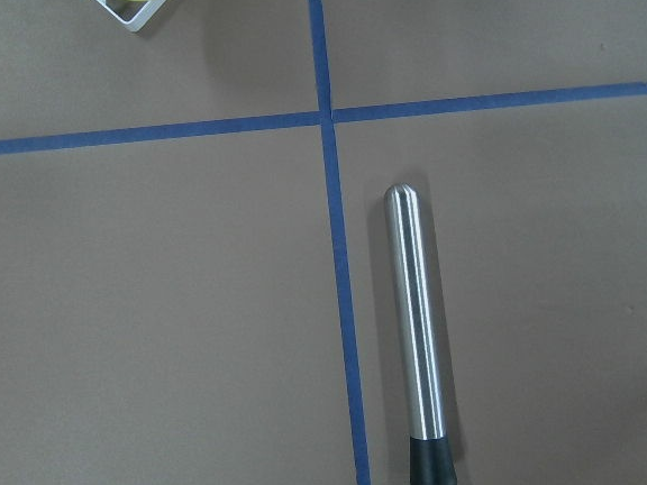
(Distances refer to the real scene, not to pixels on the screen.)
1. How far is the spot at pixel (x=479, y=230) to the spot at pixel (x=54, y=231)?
30.1 centimeters.
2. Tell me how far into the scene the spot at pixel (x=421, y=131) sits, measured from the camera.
37.4 centimeters.
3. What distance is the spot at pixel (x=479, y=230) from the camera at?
37.4 centimeters.
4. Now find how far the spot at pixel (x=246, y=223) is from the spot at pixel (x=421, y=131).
14.2 centimeters.
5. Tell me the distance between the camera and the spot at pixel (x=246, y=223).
37.2 centimeters.
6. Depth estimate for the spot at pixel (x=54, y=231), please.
36.9 centimeters.
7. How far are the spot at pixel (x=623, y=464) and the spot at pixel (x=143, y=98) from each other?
43.5 centimeters.
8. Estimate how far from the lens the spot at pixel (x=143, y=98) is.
37.0 centimeters.
